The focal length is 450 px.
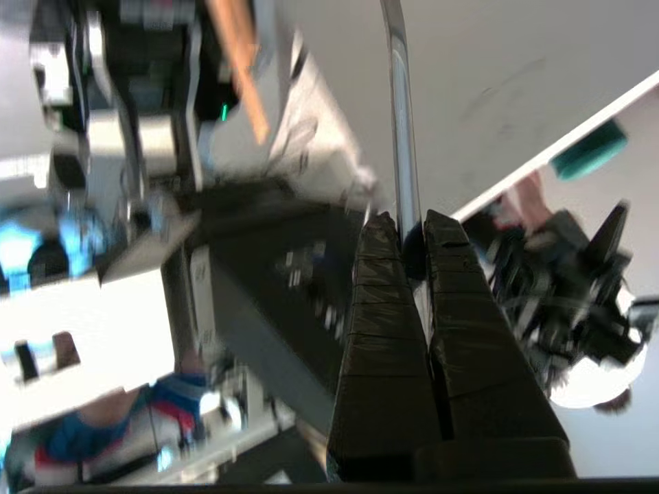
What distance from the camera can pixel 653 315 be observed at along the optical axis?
1.536ft

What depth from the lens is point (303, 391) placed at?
36.6cm

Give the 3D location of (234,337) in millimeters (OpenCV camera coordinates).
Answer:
(-96, 92, 457)

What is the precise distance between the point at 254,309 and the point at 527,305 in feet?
1.159

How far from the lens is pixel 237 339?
452 mm

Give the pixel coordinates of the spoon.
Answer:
(401,123)

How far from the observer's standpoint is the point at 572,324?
522 mm

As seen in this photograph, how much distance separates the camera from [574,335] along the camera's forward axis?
0.526 m

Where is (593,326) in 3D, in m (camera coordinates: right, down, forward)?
(0.322, 0.097, 0.515)

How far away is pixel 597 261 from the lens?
1.666 ft

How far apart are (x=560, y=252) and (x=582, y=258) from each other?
1.04 inches

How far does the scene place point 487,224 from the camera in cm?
61.4

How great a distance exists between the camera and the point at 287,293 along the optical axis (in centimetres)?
41.7

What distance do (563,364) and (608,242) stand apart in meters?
0.163
